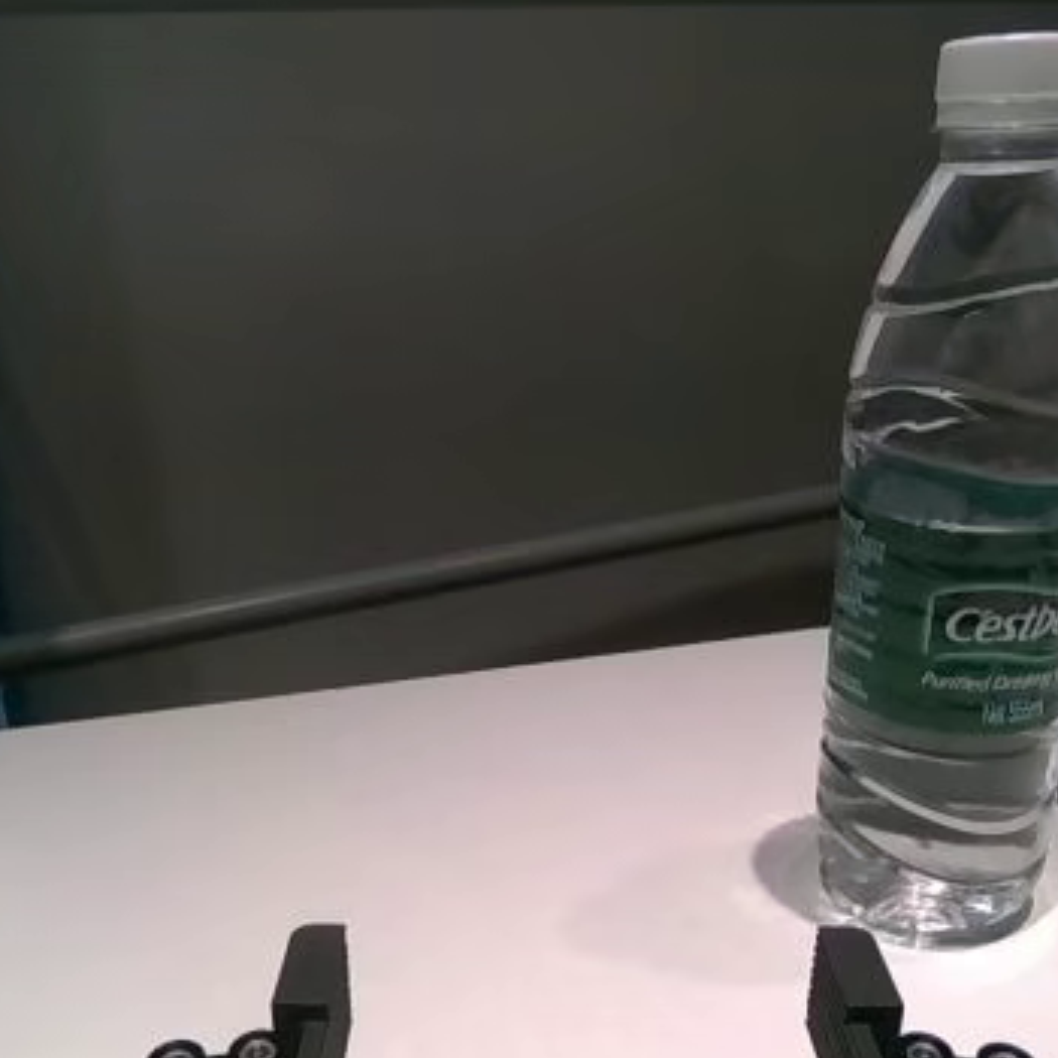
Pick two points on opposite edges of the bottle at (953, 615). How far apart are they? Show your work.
Physical span ≈ 22.2 cm
Opposite edges: (913, 944), (1026, 36)
Apparent span = √((1026 − 913)² + (944 − 36)²) = 915 px
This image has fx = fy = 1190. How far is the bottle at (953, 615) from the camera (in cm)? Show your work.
Distance = focal length × physical span ÷ apparent span = 1190 × 22.2 ÷ 915 = 28.9 cm
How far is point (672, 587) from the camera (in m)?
1.043
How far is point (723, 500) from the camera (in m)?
1.025
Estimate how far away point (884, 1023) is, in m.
0.152
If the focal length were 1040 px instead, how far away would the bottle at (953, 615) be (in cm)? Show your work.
Distance = focal length × physical span ÷ apparent span = 1040 × 22.2 ÷ 915 = 25.2 cm
